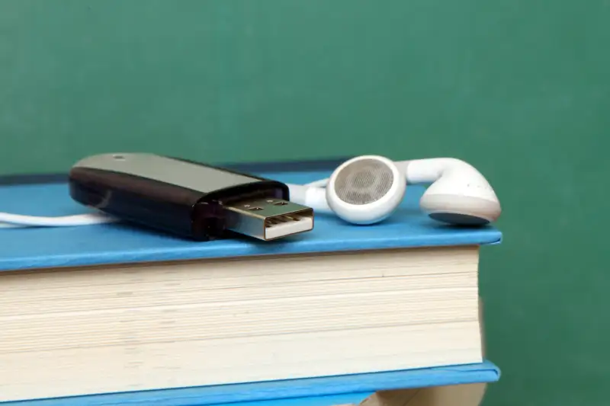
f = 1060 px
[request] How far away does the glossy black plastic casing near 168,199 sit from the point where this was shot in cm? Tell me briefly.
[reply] 24.8 cm from the camera.
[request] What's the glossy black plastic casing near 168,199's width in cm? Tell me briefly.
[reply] Somewhere near 1.8 cm.
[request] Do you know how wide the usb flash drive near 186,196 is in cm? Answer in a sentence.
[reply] It's about 1.8 cm across.
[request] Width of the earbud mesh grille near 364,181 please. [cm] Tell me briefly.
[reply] Approximately 1.5 cm.
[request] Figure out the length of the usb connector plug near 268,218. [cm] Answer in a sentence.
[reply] I'd say 2.0 cm.
